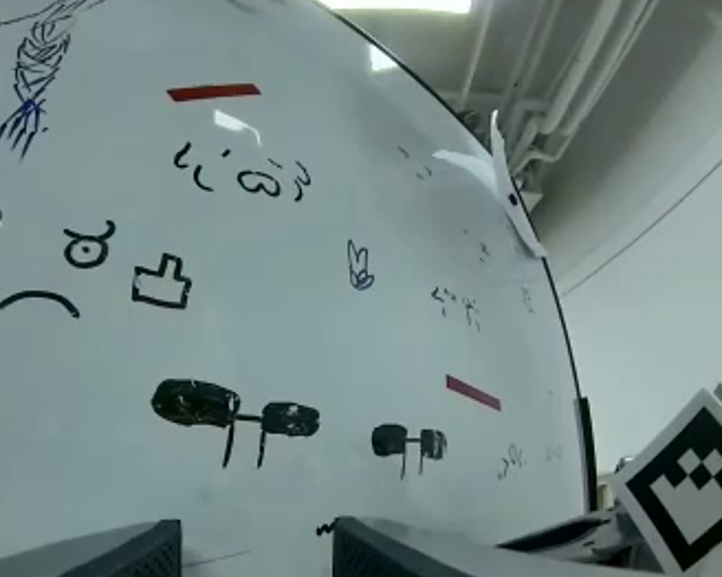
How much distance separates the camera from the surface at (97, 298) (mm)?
98 mm
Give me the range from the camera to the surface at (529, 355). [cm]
44.9 cm
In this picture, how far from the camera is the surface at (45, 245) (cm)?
9.0 cm
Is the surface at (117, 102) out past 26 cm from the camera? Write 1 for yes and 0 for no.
0
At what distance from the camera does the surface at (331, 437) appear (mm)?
154 mm
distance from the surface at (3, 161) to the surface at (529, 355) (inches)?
21.2 in
